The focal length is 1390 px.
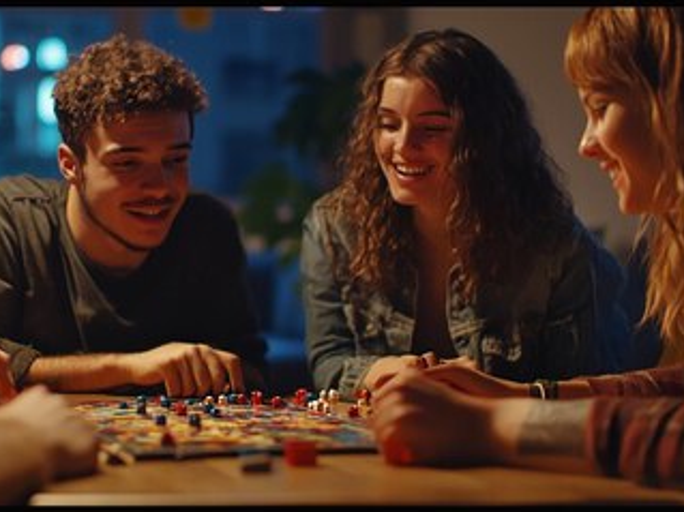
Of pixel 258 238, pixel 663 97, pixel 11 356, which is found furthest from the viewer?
pixel 258 238

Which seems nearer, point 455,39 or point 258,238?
point 455,39

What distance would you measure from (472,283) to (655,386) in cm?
46

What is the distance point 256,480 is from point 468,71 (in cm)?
114

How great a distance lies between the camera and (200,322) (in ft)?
8.83

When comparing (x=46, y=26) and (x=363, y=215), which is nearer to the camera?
(x=363, y=215)

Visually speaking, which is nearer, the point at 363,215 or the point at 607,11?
the point at 607,11

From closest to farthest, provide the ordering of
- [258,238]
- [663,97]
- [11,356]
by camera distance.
[663,97], [11,356], [258,238]

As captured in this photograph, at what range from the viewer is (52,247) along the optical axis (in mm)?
2613

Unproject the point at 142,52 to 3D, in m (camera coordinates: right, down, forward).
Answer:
(-0.36, -0.37, 2.52)

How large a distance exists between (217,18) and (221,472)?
4617 millimetres

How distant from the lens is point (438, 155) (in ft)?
8.24

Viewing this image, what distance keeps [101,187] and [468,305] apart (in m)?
0.70

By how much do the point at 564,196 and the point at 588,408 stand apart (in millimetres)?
1079

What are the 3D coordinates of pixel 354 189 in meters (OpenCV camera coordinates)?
(0.02, -0.13, 2.65)

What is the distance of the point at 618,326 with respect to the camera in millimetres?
2773

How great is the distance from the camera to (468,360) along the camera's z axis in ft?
7.91

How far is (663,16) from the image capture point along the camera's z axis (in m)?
1.80

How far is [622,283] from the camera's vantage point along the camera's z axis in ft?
9.28

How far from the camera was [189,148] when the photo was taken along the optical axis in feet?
8.24

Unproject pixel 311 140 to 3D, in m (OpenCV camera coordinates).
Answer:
(-0.10, -0.40, 4.81)

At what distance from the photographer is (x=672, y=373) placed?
2.15 m

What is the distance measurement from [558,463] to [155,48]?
124 cm
